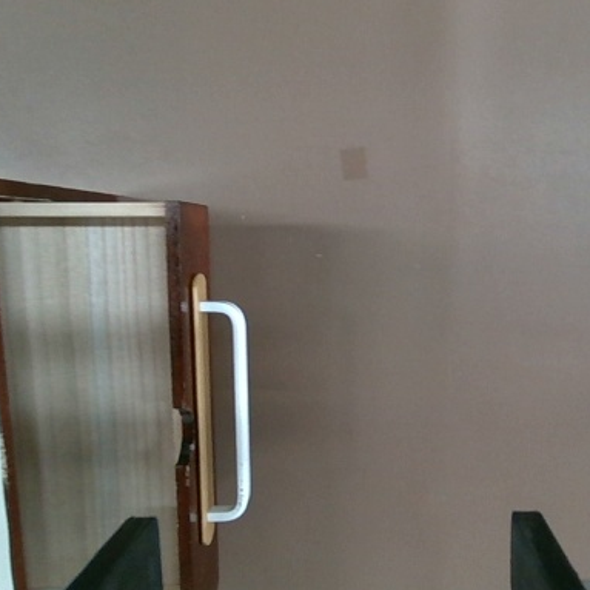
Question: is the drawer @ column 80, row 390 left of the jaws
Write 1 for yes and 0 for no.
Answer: 1

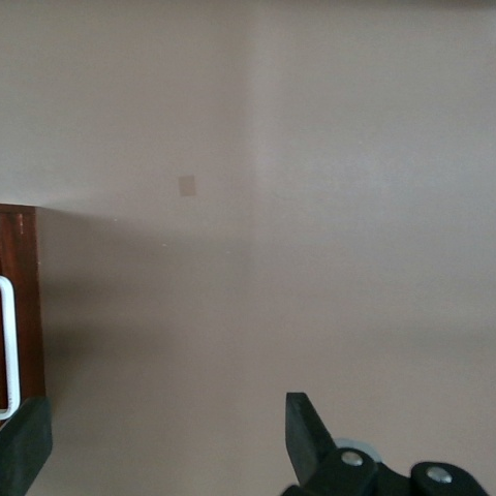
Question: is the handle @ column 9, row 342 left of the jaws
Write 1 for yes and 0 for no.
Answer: 1

